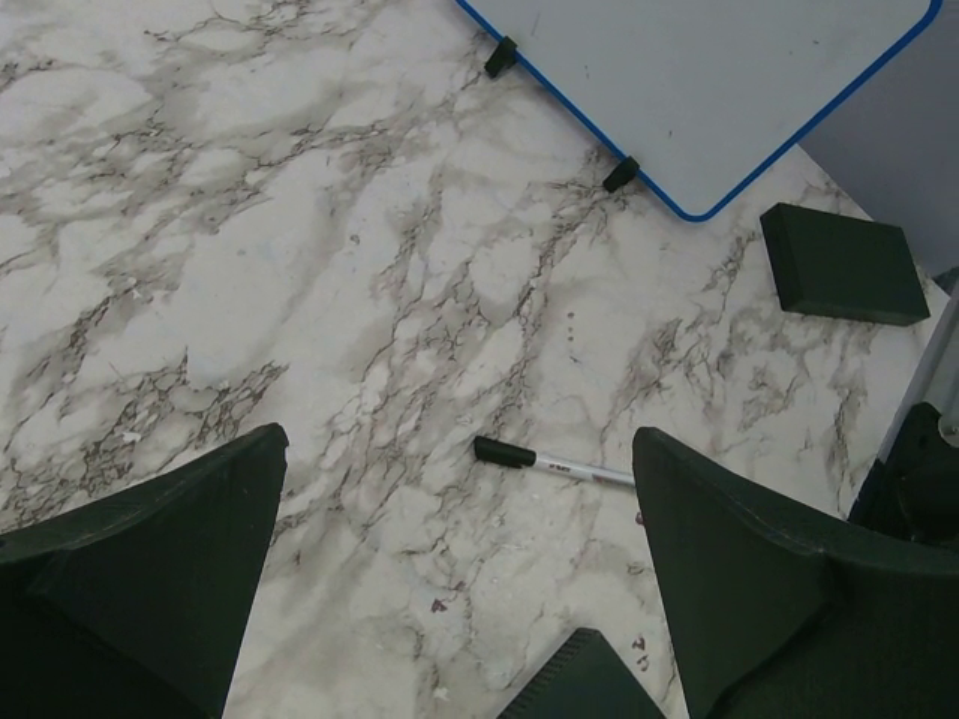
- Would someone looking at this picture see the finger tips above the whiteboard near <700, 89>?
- No.
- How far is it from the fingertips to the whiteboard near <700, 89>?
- 0.402 m.
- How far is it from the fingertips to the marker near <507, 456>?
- 0.234 m.
